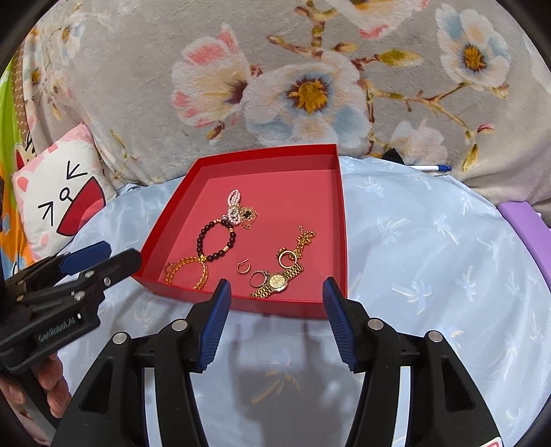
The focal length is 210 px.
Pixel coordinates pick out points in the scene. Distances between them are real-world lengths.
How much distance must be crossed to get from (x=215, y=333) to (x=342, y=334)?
0.055m

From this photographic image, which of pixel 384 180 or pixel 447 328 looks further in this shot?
pixel 384 180

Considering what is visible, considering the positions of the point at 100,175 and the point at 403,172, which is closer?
the point at 403,172

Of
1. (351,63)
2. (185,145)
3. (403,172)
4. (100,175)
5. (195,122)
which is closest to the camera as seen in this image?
(351,63)

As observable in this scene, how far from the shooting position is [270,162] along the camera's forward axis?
0.339 metres

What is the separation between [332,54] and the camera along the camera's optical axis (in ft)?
0.744

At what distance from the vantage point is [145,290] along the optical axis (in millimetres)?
248

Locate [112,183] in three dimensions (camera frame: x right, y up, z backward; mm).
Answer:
(-529, 153, -522)

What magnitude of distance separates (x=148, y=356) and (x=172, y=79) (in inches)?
16.80

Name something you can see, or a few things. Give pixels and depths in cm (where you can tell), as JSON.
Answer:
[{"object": "cartoon-face pillow", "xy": [65, 193]}, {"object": "ring", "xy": [258, 277]}, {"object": "gold chain", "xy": [303, 241]}, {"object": "pen", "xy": [430, 167], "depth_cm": 32.3}, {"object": "small hoop earring", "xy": [243, 266]}, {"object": "gold watch", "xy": [278, 283], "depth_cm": 22.0}]

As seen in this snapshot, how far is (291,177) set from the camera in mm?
336

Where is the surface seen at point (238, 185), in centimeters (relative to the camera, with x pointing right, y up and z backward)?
(-6.5, 7.6, -35.1)

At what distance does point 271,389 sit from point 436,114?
446 mm

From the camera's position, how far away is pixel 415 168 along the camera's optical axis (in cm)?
33.3

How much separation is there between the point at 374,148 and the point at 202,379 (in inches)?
17.44

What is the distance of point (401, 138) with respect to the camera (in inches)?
12.43

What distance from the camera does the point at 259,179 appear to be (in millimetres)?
350

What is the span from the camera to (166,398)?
40 millimetres
